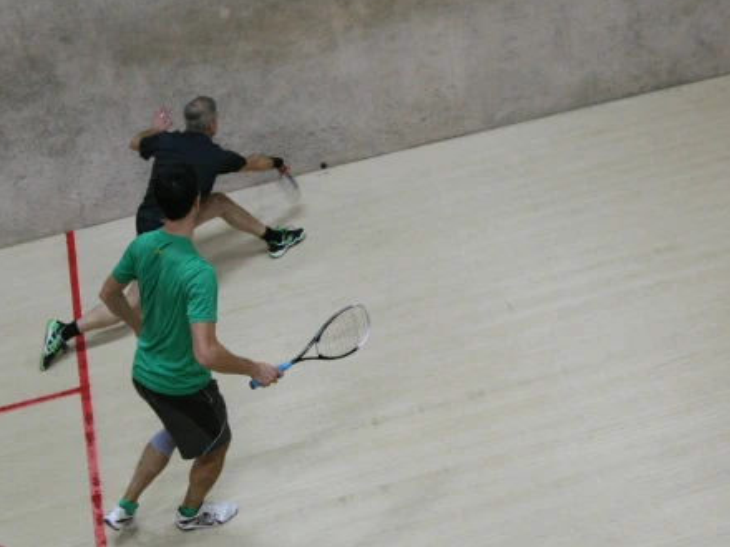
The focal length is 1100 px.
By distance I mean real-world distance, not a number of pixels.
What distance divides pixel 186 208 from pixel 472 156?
2571 mm

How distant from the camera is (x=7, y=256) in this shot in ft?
17.3

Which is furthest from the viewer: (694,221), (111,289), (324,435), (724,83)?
(724,83)

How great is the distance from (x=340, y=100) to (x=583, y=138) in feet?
3.94

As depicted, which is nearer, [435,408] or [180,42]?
[435,408]

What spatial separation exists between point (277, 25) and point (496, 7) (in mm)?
1062

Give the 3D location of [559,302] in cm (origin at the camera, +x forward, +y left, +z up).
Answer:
(449, -79, -12)

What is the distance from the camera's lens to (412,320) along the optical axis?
14.7 ft

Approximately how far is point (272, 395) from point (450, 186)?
1.55 metres

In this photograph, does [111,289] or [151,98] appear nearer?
[111,289]

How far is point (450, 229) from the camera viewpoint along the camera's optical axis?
4.97 meters

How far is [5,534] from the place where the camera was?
383 centimetres

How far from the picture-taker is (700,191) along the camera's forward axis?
4.97 meters

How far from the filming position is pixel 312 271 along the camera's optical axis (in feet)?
15.9

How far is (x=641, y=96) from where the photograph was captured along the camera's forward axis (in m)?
5.72

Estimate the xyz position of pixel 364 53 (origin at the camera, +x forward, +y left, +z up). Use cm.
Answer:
(531, 1, 105)

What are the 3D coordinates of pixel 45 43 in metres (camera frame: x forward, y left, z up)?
(4.93, 1.44, 1.03)

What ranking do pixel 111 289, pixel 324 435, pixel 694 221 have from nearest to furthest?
pixel 111 289 → pixel 324 435 → pixel 694 221

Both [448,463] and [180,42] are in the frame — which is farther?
[180,42]

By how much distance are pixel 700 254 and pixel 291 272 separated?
173 cm

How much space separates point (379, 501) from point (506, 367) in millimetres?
800

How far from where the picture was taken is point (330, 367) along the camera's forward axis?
14.2 feet

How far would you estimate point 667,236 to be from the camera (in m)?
4.75
